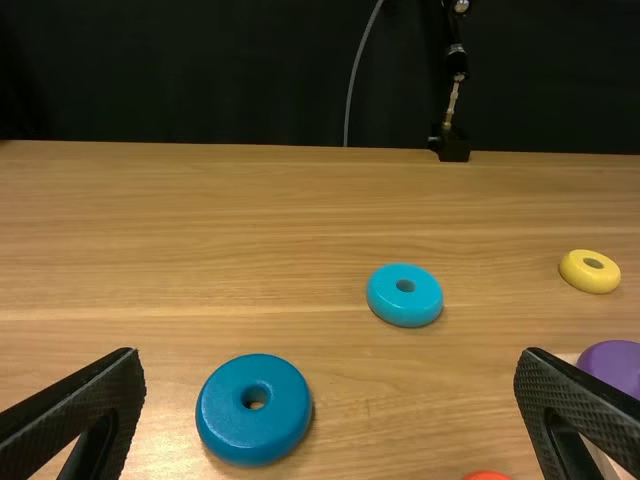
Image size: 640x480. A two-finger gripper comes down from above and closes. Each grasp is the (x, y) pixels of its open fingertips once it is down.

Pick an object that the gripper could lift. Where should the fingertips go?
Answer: [[547, 259], [628, 295]]

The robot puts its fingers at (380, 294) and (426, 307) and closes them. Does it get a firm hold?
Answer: No

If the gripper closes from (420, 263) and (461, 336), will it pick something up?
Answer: No

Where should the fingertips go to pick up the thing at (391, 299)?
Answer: [[354, 287], [454, 314]]

